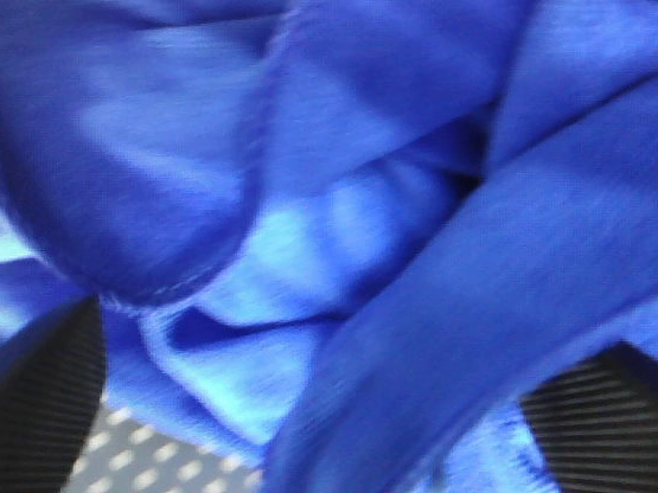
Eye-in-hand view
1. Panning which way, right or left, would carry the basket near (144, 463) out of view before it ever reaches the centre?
right
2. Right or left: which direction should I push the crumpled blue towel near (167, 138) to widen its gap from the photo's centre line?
left
